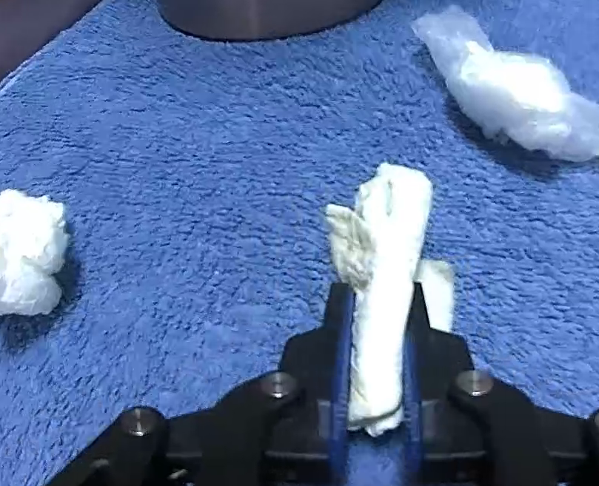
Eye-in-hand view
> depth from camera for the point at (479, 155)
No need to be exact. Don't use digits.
sixteen centimetres
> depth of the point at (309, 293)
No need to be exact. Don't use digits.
fourteen centimetres
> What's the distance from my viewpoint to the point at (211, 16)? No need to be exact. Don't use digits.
twenty-one centimetres
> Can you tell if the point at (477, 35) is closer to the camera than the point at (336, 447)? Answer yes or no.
no
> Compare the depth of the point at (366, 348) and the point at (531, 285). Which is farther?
the point at (531, 285)
